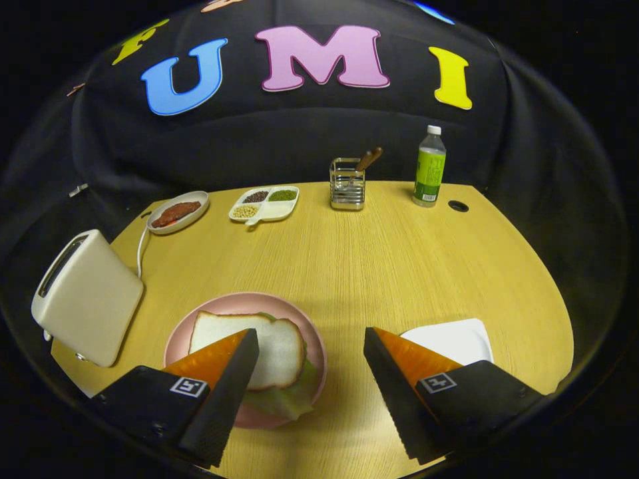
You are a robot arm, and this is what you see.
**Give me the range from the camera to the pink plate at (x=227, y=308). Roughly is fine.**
approximately 258 mm

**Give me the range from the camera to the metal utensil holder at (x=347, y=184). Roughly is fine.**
approximately 445 mm

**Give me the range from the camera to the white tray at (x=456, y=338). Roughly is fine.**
approximately 199 mm

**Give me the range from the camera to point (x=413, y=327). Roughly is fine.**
approximately 233 mm

